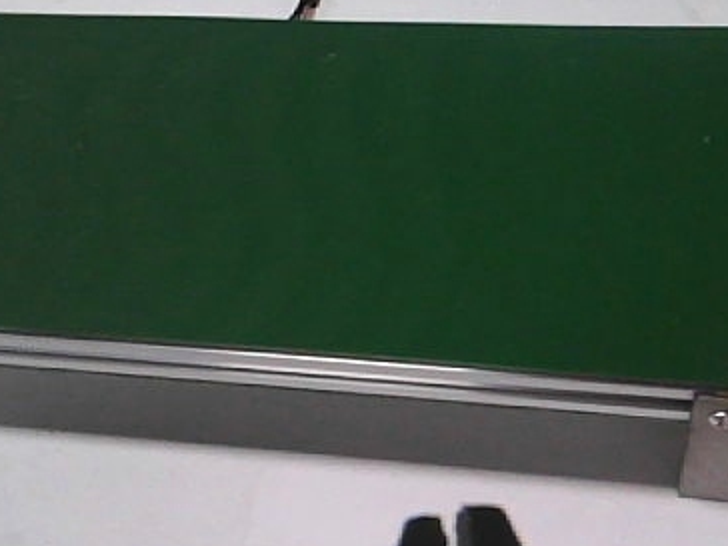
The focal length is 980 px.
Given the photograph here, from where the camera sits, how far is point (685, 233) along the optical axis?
30.2 cm

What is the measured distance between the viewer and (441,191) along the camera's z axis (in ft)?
1.080

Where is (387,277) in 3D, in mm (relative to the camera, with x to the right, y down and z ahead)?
(7, 1, 313)

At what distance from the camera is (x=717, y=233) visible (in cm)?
30.0

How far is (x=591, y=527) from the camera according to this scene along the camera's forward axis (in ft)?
1.063

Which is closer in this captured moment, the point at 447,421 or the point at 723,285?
the point at 723,285

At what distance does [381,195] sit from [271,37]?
0.094 metres

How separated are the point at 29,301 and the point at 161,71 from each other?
0.106 m

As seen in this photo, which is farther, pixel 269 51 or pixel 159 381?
pixel 269 51

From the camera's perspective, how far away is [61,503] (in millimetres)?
368

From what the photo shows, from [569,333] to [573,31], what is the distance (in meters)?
0.130

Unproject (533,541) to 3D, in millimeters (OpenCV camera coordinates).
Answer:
(57, 90, 325)

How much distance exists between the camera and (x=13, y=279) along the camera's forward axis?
34.2 centimetres

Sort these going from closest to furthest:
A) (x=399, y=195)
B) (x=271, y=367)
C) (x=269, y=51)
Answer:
1. (x=271, y=367)
2. (x=399, y=195)
3. (x=269, y=51)

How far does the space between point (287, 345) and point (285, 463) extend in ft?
0.238

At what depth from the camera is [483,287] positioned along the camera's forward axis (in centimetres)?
30.4

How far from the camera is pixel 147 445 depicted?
1.232 ft

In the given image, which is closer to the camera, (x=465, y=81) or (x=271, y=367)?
(x=271, y=367)

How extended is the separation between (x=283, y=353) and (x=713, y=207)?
143mm

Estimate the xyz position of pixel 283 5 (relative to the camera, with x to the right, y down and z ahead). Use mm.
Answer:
(-40, -134, 508)

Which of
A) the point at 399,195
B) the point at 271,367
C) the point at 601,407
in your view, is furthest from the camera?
the point at 399,195

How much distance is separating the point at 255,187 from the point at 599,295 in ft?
0.410

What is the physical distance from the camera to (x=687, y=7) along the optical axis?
46.0cm
